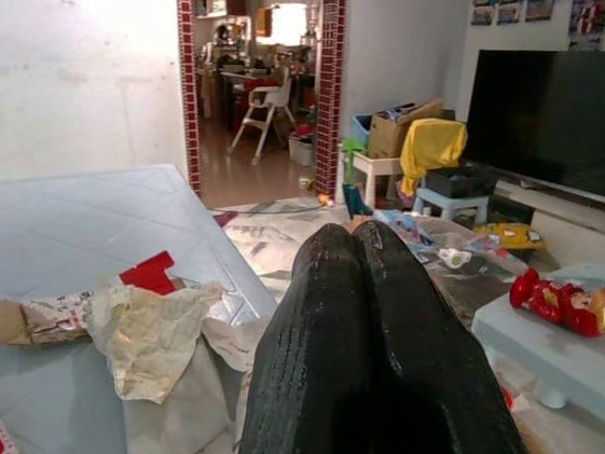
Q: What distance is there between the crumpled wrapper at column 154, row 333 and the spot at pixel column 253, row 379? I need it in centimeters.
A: 31.6
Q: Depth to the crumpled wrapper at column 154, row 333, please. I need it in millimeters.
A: 356
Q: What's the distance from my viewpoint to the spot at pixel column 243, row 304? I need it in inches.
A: 18.4
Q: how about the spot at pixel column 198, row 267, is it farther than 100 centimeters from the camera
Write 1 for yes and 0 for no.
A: 0
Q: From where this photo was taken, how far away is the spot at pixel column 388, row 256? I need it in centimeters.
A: 7.8
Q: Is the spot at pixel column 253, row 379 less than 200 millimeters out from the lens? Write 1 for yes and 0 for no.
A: 1
